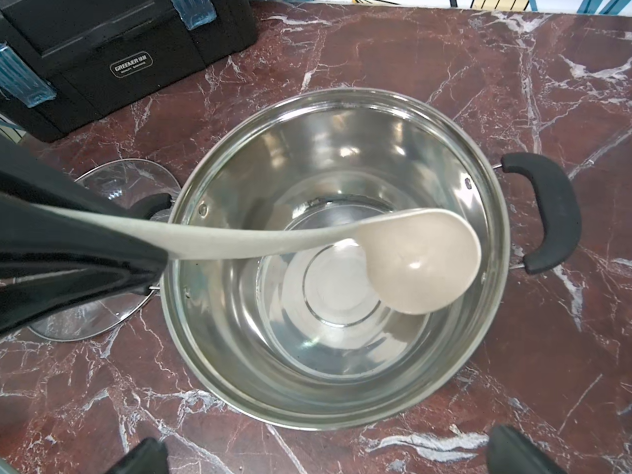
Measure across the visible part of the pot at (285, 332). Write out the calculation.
True size ≈ 25.6 cm
Edges: (313, 429), (361, 89)
Size in pixels = sqrt((361 - 313)^2 + (429 - 89)^2) = 343 px
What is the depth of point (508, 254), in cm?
21.3
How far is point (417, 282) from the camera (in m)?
0.263
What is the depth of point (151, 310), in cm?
39.1
